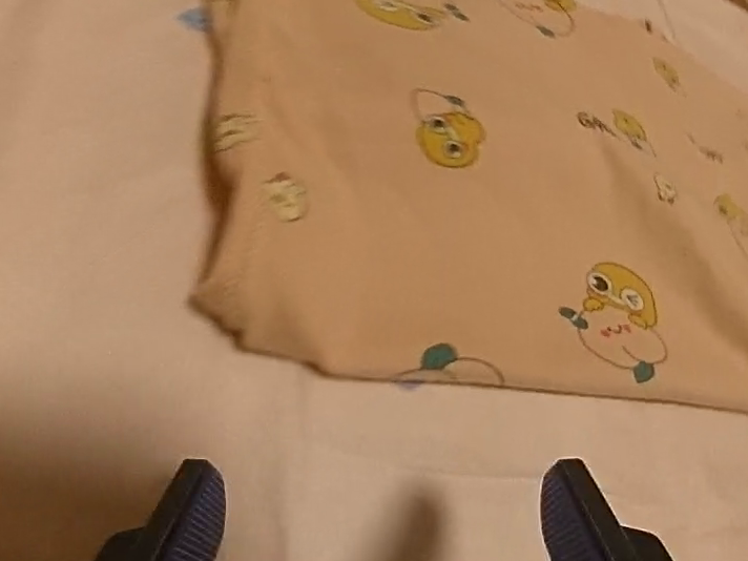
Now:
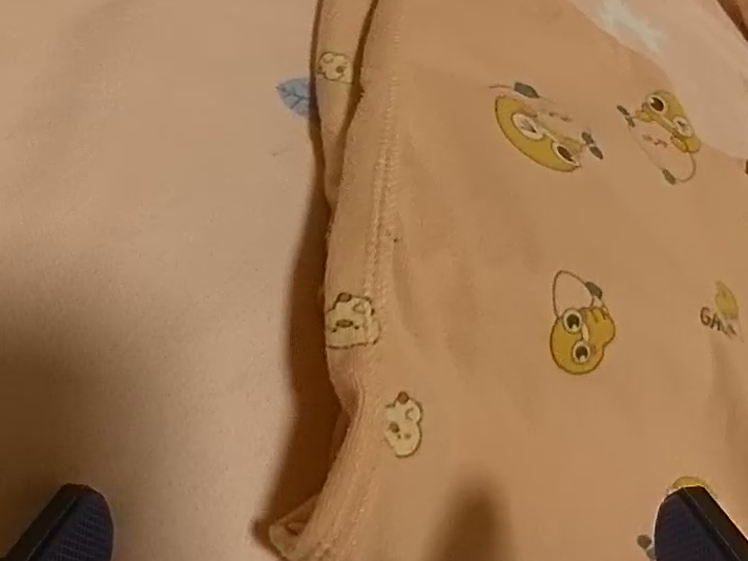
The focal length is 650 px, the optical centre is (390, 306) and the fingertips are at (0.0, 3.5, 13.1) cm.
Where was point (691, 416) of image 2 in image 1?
[595, 210]
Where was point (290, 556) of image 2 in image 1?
[208, 303]
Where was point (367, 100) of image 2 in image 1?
[242, 4]
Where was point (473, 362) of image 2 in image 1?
[348, 161]
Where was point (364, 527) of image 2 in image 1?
[257, 266]
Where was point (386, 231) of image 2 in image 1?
[257, 75]
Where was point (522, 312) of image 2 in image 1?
[388, 122]
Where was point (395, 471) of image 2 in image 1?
[282, 229]
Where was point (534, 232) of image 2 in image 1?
[392, 69]
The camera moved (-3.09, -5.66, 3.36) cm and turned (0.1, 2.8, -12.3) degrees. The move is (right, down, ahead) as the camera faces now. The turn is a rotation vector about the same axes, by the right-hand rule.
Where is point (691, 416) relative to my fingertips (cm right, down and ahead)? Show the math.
Match in image 1: (595, 210)
Lens distortion: too large to triangulate
Depth by eye: about 19.3 cm
Right of the camera: about 9.8 cm
Down from the camera: about 3.6 cm
From the fingertips = (right, down, depth) - fingertips = (9.8, 3.6, 19.3) - (0.0, 3.5, 13.1) = (9.8, 0.1, 6.2) cm
Between the fingers? no
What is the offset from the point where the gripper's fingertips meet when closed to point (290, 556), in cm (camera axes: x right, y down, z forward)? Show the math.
Match in image 1: (208, 303)
Lens distortion: significant, but it mostly cancels in the depth
Without the rotation = (208, 303) rotated by (-0.1, -2.8, 12.3) degrees = (178, 261)
Disparity in y = 261 - 556 = -295 px
Pixels from centre = 261 - 306 = -45 px
Depth = (focal length * move down - pixels from centre * move ahead) / disparity = (650 * (-5.66) - (-45) * 3.36) / (-295) = (-3679 - (-151.2)) / (-295) = -3527.8 / (-295) = 12.0 cm
Right of the camera: about -2.0 cm
Down from the camera: about 4.9 cm
From the fingertips = (right, down, depth) - fingertips = (-2.0, 4.9, 12.0) - (0.0, 3.5, 13.1) = (-2.0, 1.4, -1.1) cm
Between the fingers? maybe
